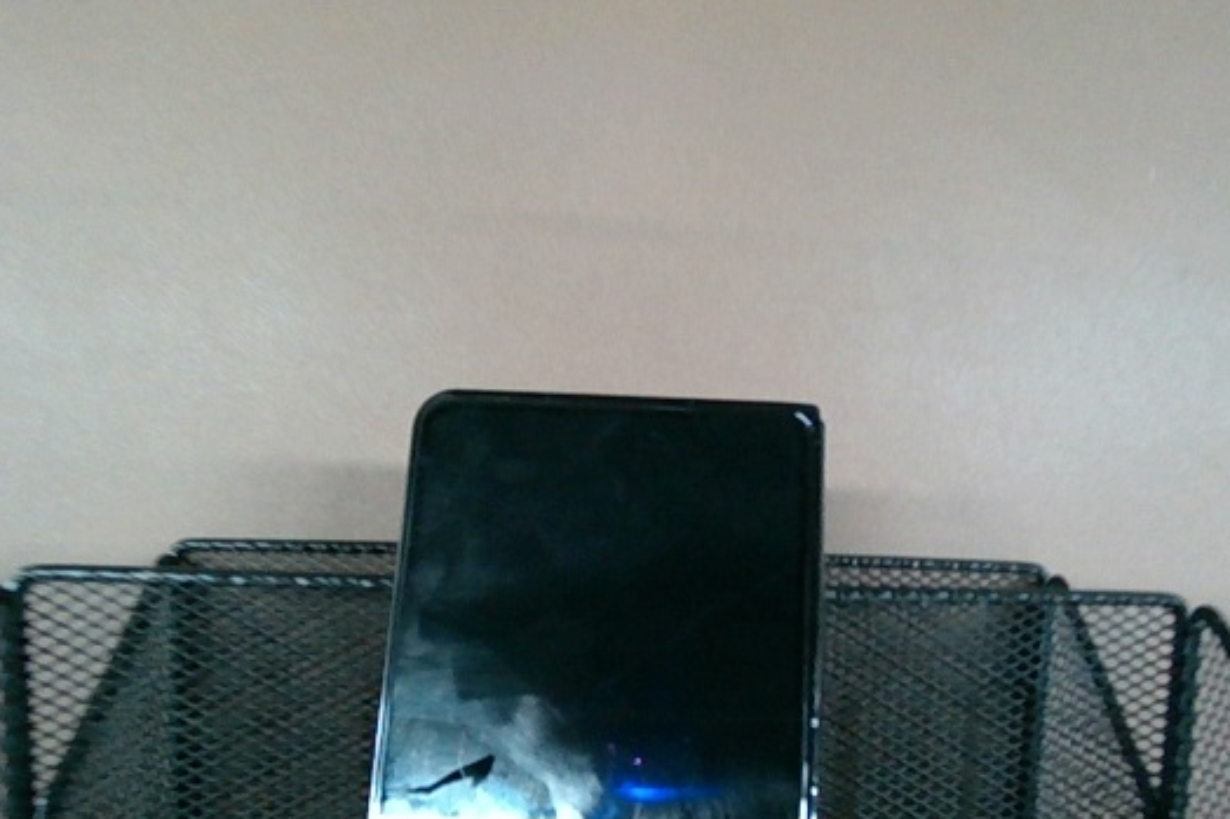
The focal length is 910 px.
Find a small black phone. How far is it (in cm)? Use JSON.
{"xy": [592, 815], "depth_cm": 14.2}
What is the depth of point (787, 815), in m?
0.14
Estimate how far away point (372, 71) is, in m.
0.23
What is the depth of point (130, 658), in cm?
21.4
